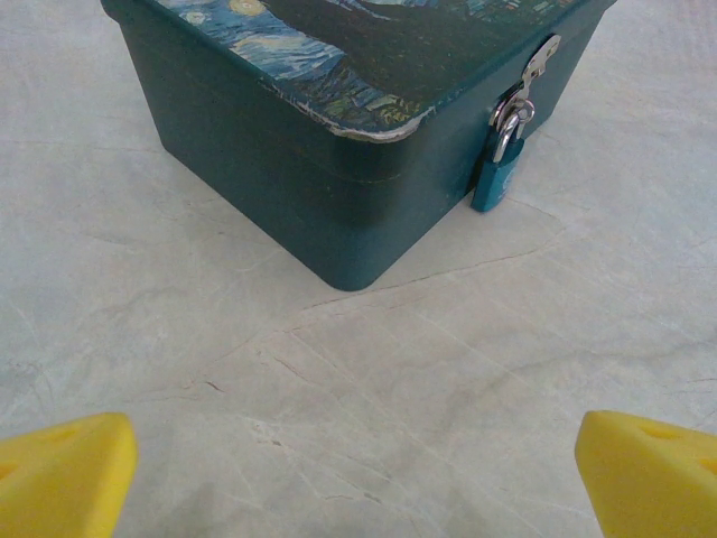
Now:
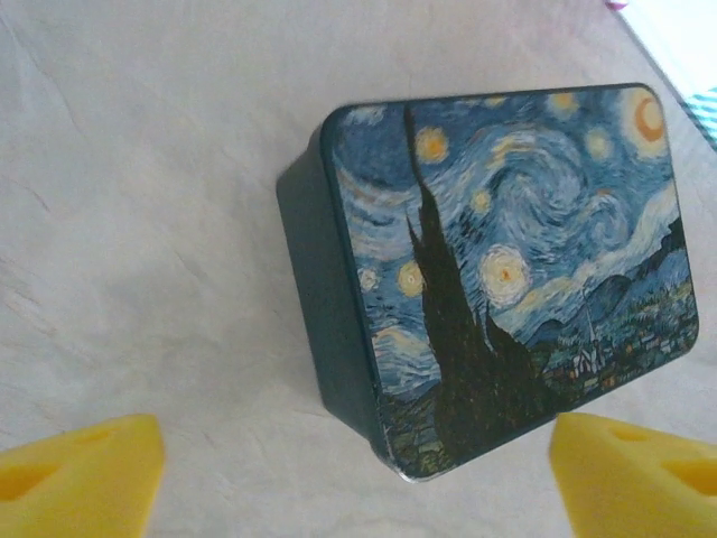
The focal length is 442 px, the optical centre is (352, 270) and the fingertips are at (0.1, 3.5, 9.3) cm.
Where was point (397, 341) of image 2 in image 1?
[265, 44]
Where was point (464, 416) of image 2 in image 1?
[403, 69]
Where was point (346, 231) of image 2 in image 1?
out of view
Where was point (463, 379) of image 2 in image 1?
[374, 45]
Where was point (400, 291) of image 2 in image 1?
[240, 15]
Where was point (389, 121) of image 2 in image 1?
out of view
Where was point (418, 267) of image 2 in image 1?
out of view
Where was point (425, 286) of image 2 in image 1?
[267, 5]
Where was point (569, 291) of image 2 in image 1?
out of view
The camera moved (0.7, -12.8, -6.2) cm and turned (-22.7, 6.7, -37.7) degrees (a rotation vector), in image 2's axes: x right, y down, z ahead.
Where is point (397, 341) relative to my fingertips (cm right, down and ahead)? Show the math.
In image 1: (265, 44)
Lens distortion: small
With the camera's turn undone = (265, 44) rotated by (22.7, -6.7, 37.7) degrees = (463, -275)
Shift in y = -275 - 341 = -616 px
Pixels from centre = -275 - 270 = -545 px
Depth = (focal length * move down - pixels from centre * move ahead) / shift = (442 * (-12.8) - (-545) * (-6.2)) / (-616) = (-5657.6 - 3379) / (-616) = -9036.6 / (-616) = 14.7 cm
Right of the camera = (x - centre x) * depth / focal length = (397 - 352) * 14.7 / 442 = 1.5 cm
Down from the camera = (y - centre y) * depth / focal length = (341 - 270) * 14.7 / 442 = 2.4 cm
Offset = (right, down, depth) - fingertips = (1.5, 2.4, 14.7) - (0.1, 3.5, 9.3) = (1.4, -1.1, 5.4) cm
Between the fingers? no
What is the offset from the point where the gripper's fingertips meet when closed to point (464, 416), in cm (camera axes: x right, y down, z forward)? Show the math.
In image 1: (403, 69)
Lens distortion: small
With the camera's turn undone = (403, 69) rotated by (22.7, -6.7, 37.7) degrees = (567, -92)
Shift in y = -92 - 416 = -508 px
Pixels from centre = -92 - 270 = -362 px
Depth = (focal length * move down - pixels from centre * move ahead) / shift = (442 * (-12.8) - (-362) * (-6.2)) / (-508) = (-5657.6 - 2244.4) / (-508) = -7902 / (-508) = 15.6 cm
Right of the camera = (x - centre x) * depth / focal length = (464 - 352) * 15.6 / 442 = 4.0 cm
Down from the camera = (y - centre y) * depth / focal length = (416 - 270) * 15.6 / 442 = 5.2 cm
Offset = (right, down, depth) - fingertips = (4.0, 5.2, 15.6) - (0.1, 3.5, 9.3) = (3.9, 1.7, 6.3) cm
Between the fingers? no
